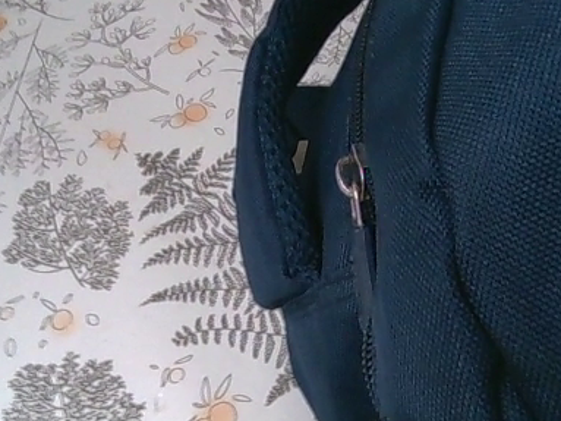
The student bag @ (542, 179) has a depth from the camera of 3.2 inches.
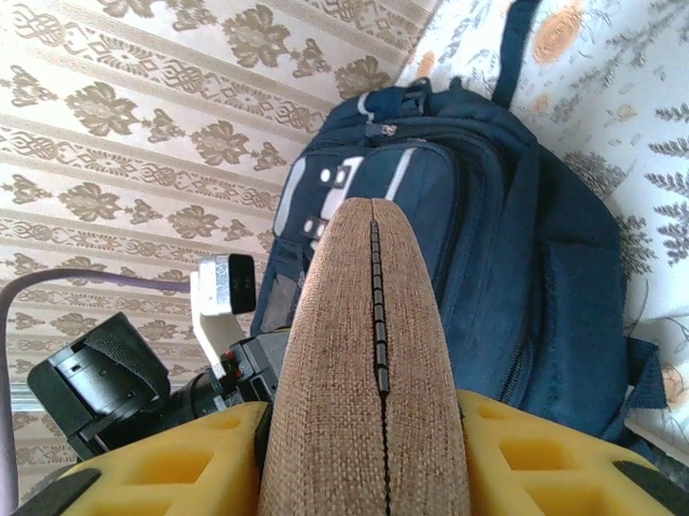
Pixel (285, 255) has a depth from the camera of 20.6 inches.
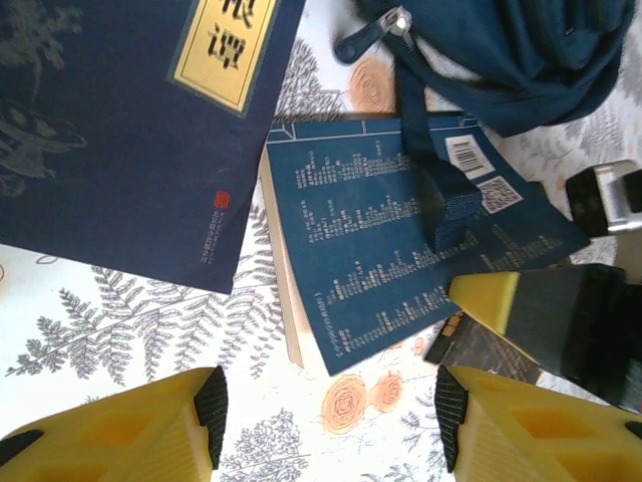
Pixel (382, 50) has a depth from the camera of 9.4 inches.
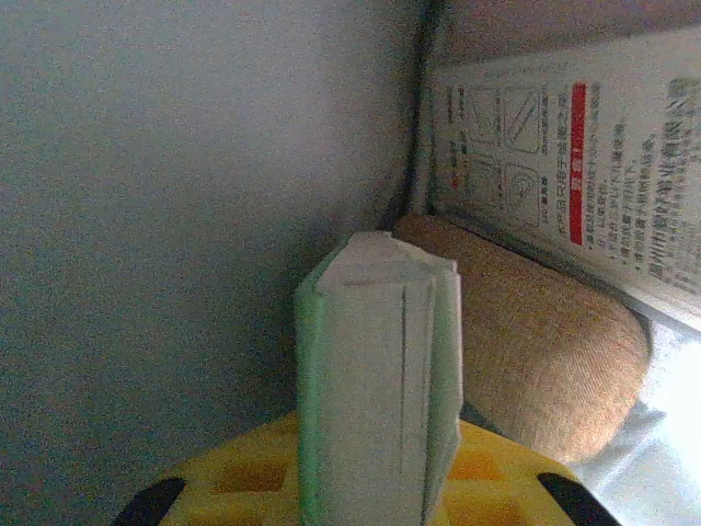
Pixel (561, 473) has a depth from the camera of 2.4 inches.
